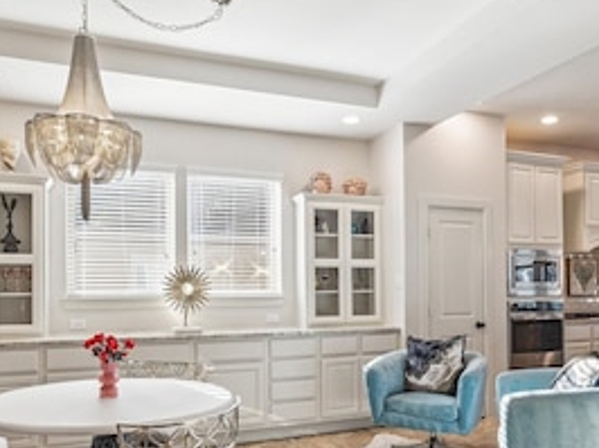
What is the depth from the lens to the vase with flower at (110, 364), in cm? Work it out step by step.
Edges: (105, 332), (105, 398)
True size across the view ≈ 32.6 cm
Size in pixels = 398 - 332 = 66 px
Focal length ≈ 600 px
Distance from the camera = focal length · true size / size in pixels = 600 · 32.6 / 66 = 296.4 cm
